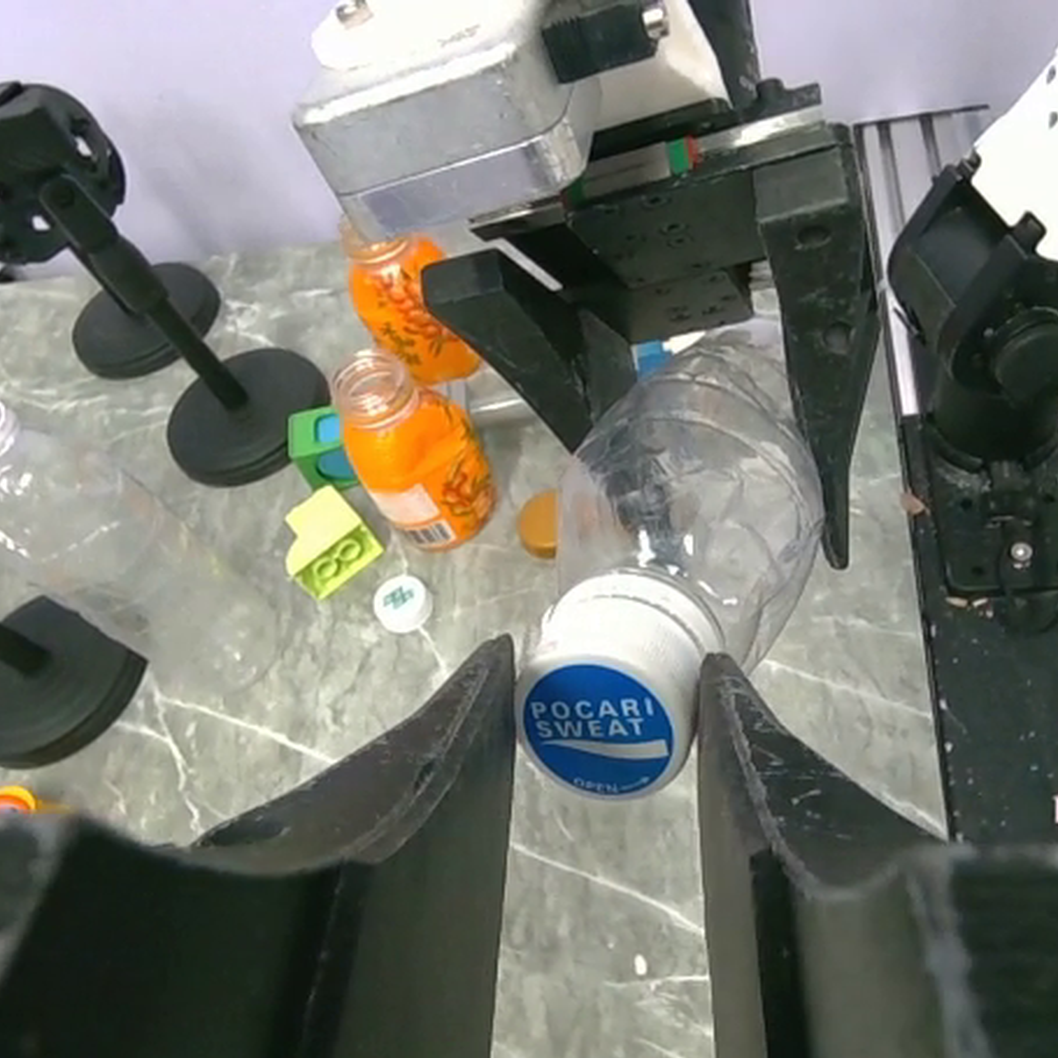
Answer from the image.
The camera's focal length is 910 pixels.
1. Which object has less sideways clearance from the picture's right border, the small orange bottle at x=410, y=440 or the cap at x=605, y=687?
the cap
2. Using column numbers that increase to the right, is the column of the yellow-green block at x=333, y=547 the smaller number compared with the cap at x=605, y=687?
yes
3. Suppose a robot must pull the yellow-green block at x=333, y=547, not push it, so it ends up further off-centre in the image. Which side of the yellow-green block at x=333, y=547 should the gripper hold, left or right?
left
